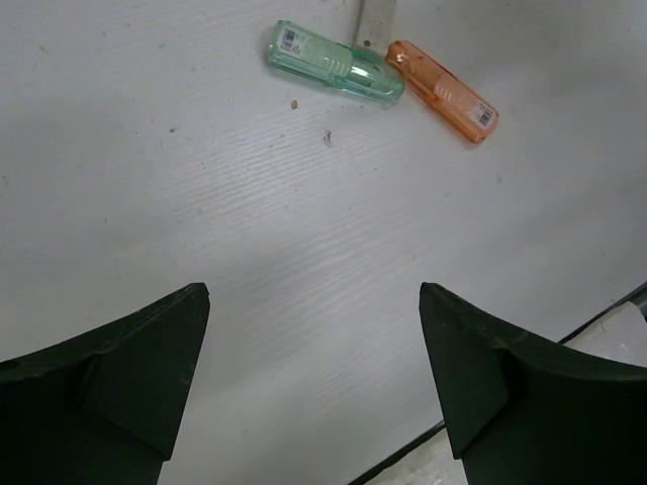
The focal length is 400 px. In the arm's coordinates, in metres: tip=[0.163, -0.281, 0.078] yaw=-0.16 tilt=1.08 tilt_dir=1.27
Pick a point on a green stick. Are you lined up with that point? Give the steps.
Green stick: at (335, 65)
Where the gripper would land if lowered straight down: (282, 298)
Error right in the image ≈ 0.027 m
Error up in the image ≈ 0.134 m
Image right, in the arm's axes = (cos(yaw), sin(yaw)) = (cos(-0.16), sin(-0.16)) = (0.987, -0.159)
Image up, in the arm's axes = (-sin(yaw), cos(yaw)) = (0.159, 0.987)
Move = error right * image right + error up * image up = 0.027 * (0.987, -0.159) + 0.134 * (0.159, 0.987) = (0.048, 0.128) m
New position = tip + move = (0.163, -0.281) + (0.048, 0.128) = (0.211, -0.153) m
Distance to move = sqrt(0.048^2 + 0.128^2) = 0.137 m
Lined up (within 0.02 m)? 0.137 >= 0.02, so no
